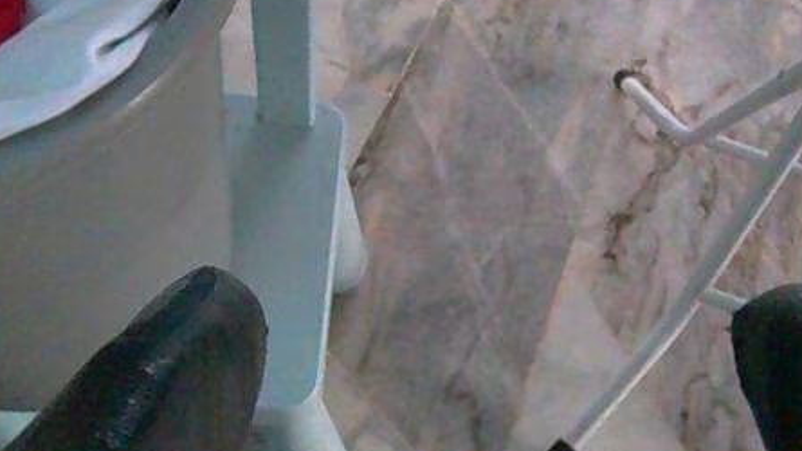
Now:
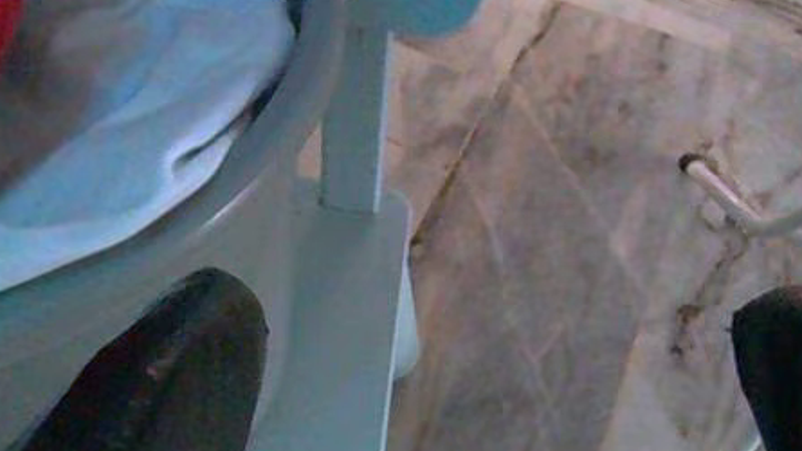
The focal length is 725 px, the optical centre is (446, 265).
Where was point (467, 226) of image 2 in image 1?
[411, 145]
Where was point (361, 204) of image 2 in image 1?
[297, 119]
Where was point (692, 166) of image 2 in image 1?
[626, 82]
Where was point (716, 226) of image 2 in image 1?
[648, 139]
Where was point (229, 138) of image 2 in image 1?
[147, 31]
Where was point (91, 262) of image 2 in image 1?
[32, 133]
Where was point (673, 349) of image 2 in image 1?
[606, 254]
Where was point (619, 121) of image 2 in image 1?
[556, 40]
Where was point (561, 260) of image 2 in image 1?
[501, 175]
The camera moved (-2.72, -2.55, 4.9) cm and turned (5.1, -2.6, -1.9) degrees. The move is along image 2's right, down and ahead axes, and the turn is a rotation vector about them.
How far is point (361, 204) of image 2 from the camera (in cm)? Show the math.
Same point in image 1: (297, 119)
Lens distortion: small
Without the rotation = (297, 119) rotated by (-5.1, 2.6, 1.9) degrees = (337, 182)
Parallax in x = 337 - 361 = -24 px
Pixels from centre = 337 - 446 = -109 px
Depth = (focal length · move right - pixels from centre · move ahead) / parallax = (725 · (-2.72) - (-109) · 4.9) / (-24) = (-1972 - (-534.1)) / (-24) = -1437.9 / (-24) = 59.9 cm
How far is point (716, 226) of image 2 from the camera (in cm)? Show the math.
Same point in image 1: (648, 139)
Lens distortion: small
Without the rotation = (648, 139) rotated by (-5.1, 2.6, 1.9) degrees = (685, 211)
Parallax in x = 685 - 716 = -31 px
Pixels from centre = 685 - 446 = 239 px
Depth = (focal length · move right - pixels from centre · move ahead) / parallax = (725 · (-2.72) - 239 · 4.9) / (-31) = (-1972 - 1171.1) / (-31) = -3143.1 / (-31) = 101.4 cm
